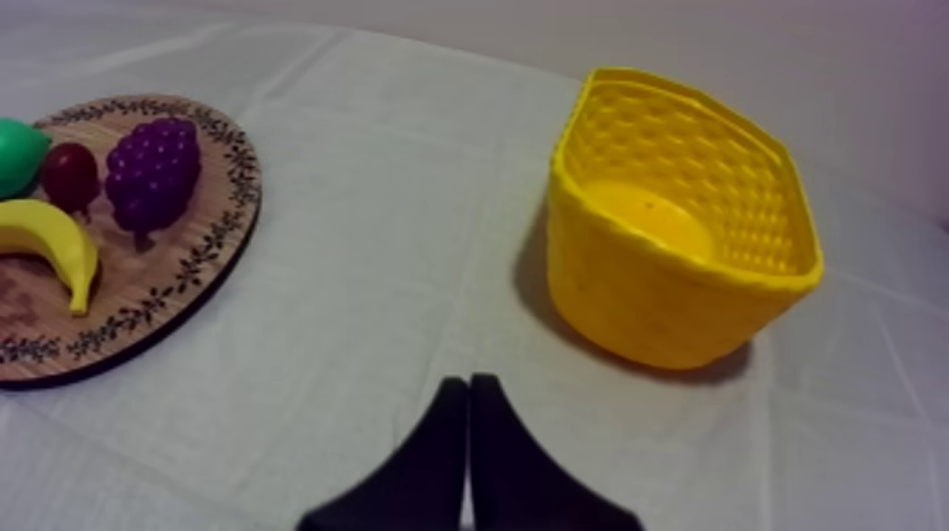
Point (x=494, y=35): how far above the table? about 2.6 cm
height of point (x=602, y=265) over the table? about 7.4 cm
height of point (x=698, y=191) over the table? about 2.6 cm
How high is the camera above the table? about 26.6 cm
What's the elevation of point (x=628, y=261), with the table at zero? about 8.7 cm
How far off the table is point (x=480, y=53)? about 0.0 cm
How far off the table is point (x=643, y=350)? about 2.0 cm
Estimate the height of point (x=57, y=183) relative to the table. about 2.8 cm
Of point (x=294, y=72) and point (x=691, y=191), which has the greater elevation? point (x=691, y=191)
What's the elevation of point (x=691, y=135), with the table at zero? about 6.7 cm
